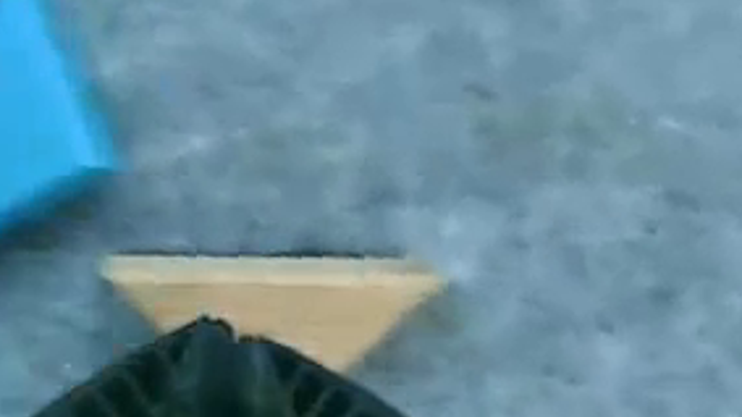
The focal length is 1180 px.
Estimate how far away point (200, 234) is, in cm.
17.2
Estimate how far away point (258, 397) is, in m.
0.114
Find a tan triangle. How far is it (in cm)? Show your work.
Position in the image: (276, 295)
Opposite edges: (133, 308), (409, 314)
Size in the image = √((409 - 133)² + (314 - 308)²) = 276 px
Physical size ≈ 3.9 cm
Depth = focal length · physical size / size in the image = 1180 · 3.9 / 276 = 16.7 cm
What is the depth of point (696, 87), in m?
0.167
